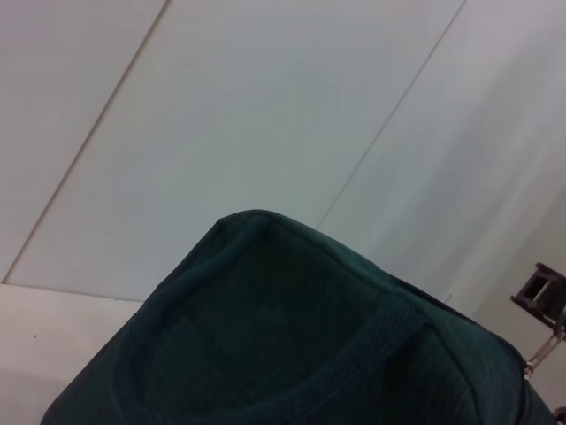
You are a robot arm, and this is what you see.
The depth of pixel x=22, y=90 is 0.37 m.
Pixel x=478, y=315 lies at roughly 1.67 m from the camera.
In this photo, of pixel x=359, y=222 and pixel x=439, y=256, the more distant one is pixel x=439, y=256.
